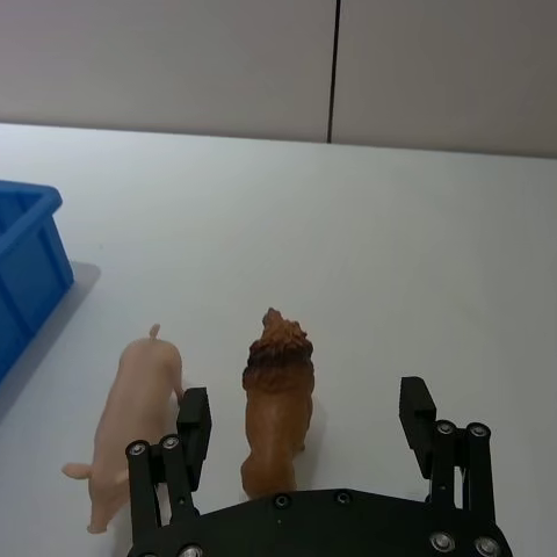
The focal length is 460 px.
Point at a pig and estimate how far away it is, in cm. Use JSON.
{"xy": [150, 366], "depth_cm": 22.1}
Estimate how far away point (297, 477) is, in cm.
22.8
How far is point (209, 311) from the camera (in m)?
0.316
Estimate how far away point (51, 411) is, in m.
0.253
